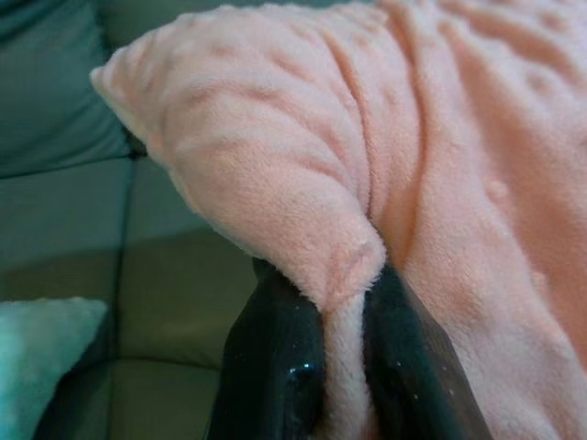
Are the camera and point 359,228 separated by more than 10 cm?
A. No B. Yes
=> A. No
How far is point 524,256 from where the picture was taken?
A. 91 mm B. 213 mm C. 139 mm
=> A. 91 mm
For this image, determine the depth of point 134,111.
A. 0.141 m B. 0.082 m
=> A. 0.141 m
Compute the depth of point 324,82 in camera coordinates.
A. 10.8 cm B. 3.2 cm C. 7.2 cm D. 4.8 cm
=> A. 10.8 cm
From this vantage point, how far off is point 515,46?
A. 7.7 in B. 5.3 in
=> B. 5.3 in
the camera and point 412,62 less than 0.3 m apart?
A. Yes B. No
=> A. Yes
